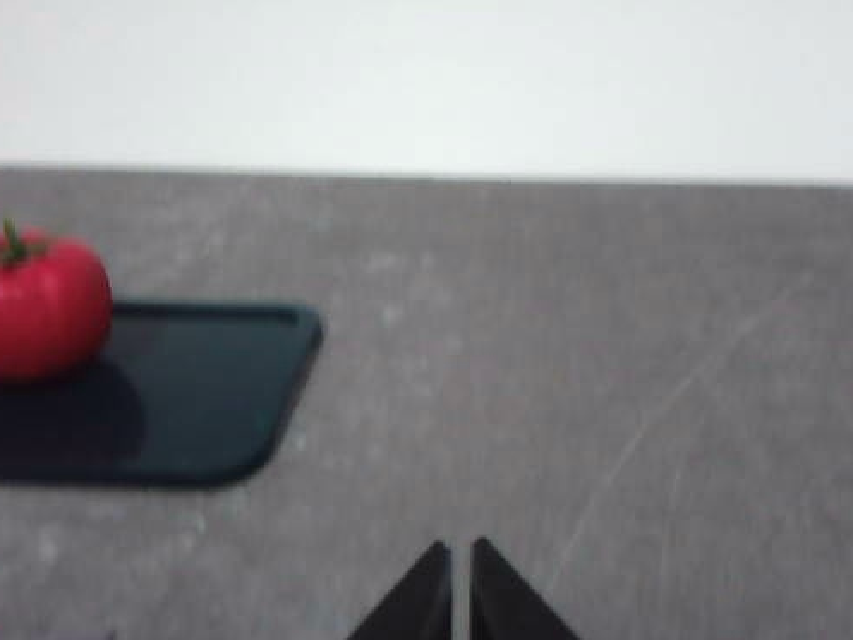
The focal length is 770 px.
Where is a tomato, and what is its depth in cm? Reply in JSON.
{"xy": [14, 301], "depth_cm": 34.9}
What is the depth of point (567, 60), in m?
0.63
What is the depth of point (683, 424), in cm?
36.4
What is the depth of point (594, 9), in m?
0.61
